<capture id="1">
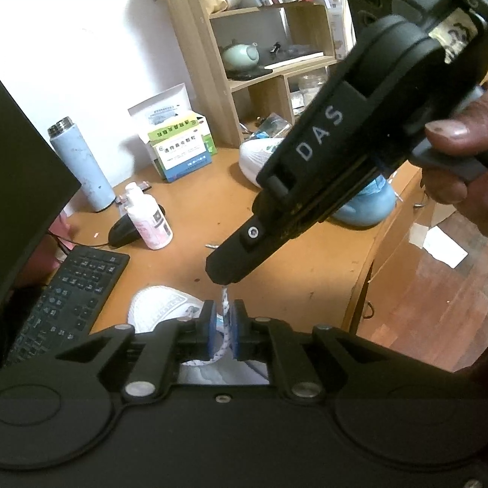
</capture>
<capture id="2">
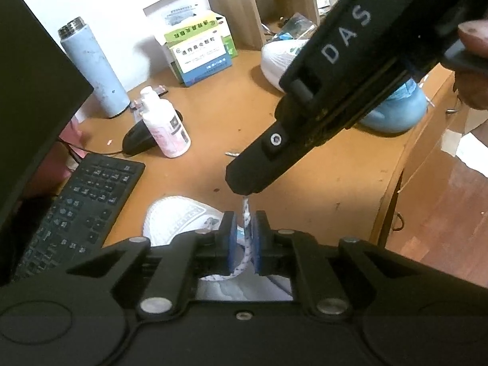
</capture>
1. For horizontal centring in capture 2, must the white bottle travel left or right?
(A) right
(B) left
A
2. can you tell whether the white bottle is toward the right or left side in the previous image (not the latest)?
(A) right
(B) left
B
